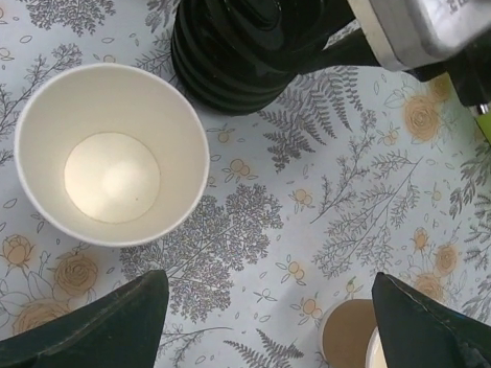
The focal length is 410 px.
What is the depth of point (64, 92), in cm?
19.3
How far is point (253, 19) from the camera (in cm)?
23.4
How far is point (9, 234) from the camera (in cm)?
26.6
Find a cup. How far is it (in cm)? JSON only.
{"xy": [113, 155], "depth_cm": 27.3}
